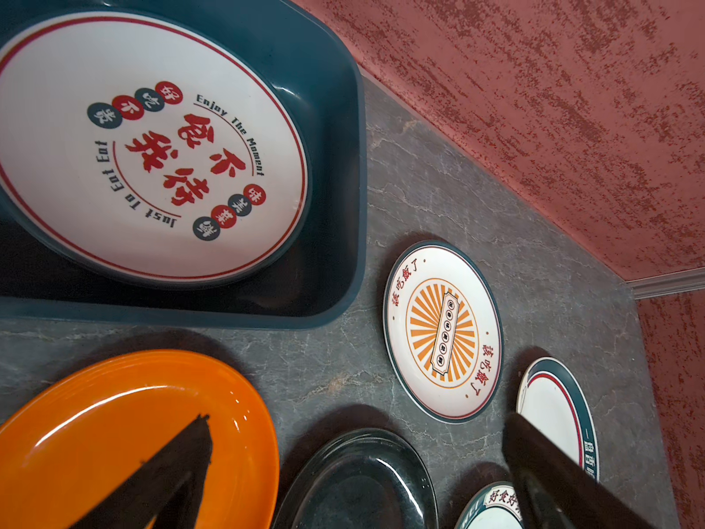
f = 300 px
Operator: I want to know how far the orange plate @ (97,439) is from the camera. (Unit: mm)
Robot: 166
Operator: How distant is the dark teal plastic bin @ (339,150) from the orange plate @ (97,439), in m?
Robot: 0.248
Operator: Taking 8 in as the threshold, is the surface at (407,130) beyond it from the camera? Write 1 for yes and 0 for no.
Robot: 1
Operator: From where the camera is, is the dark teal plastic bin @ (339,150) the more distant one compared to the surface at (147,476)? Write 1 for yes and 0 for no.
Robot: 1
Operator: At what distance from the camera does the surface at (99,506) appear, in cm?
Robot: 6.4
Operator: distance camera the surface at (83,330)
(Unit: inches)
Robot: 7.2
